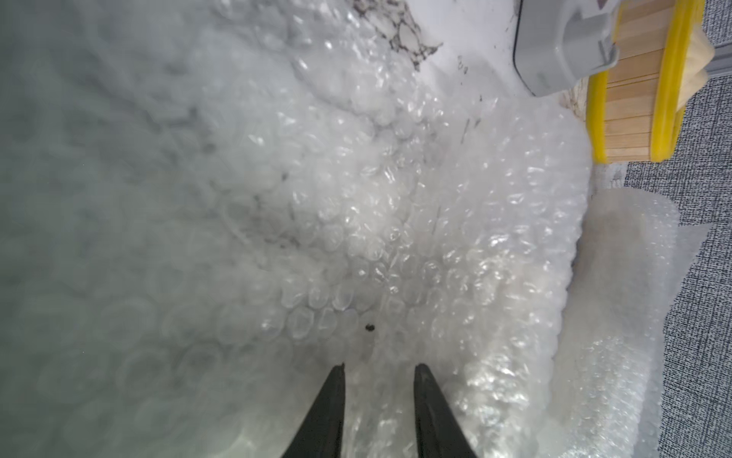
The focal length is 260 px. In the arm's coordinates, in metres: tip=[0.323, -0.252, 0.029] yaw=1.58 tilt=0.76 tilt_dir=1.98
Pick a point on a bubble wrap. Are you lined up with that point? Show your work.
Bubble wrap: at (255, 197)
Spot straight below the gripper: (353, 360)
Error right in the picture ~ -0.030 m
Error up in the picture ~ 0.062 m
Picture right, in the arm's axes = (cos(yaw), sin(yaw)) = (cos(1.58), sin(1.58)) = (-0.009, 1.000)
Picture up, in the arm's axes = (-sin(yaw), cos(yaw)) = (-1.000, -0.009)
Move = error right * picture right + error up * picture up = -0.030 * (-0.009, 1.000) + 0.062 * (-1.000, -0.009) = (-0.062, -0.031) m
New position = tip + move = (0.323, -0.252) + (-0.062, -0.031) = (0.261, -0.283) m
Distance to move = sqrt((-0.062)**2 + (-0.031)**2) = 0.069 m
Lined up (within 0.02 m)? 0.069 >= 0.02, so no
